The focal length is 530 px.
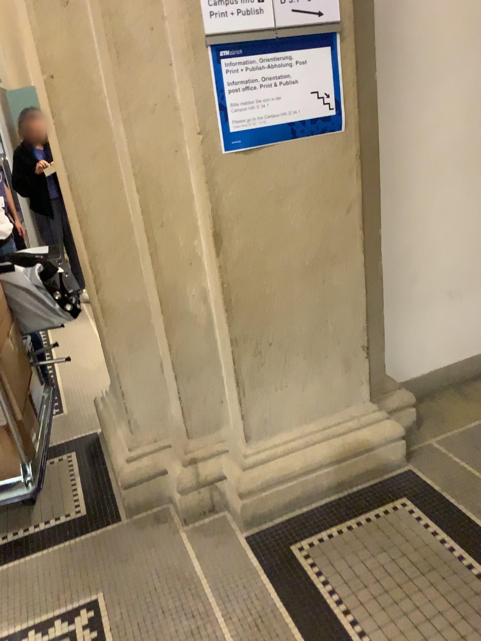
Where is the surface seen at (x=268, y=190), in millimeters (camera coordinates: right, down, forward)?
(84, -404, 1677)

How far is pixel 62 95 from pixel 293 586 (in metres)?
1.70

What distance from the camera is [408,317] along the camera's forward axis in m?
2.44

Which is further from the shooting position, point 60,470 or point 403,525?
point 60,470

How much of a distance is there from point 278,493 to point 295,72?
142cm

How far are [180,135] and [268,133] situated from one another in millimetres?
271

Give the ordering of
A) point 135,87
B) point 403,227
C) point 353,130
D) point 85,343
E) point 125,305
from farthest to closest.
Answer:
1. point 85,343
2. point 403,227
3. point 125,305
4. point 353,130
5. point 135,87

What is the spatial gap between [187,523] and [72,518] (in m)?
0.49

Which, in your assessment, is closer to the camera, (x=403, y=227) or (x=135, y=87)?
(x=135, y=87)

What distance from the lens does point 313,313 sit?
1881mm

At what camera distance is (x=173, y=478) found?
201 cm

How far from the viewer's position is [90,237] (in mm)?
1806

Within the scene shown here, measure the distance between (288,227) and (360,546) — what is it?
1097 mm

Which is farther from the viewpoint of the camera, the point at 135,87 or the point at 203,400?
the point at 203,400

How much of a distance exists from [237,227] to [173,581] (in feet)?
3.87

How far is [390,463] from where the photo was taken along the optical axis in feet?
6.97

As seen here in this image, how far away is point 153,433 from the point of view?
2090mm

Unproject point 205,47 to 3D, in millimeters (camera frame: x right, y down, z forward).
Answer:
(-99, -748, 1471)

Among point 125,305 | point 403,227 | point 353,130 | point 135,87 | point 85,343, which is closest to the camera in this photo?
point 135,87

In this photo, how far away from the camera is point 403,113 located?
211cm

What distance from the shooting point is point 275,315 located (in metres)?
1.83

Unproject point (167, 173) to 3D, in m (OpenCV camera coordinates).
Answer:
(-0.23, -0.46, 1.68)

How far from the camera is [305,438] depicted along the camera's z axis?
2006 mm
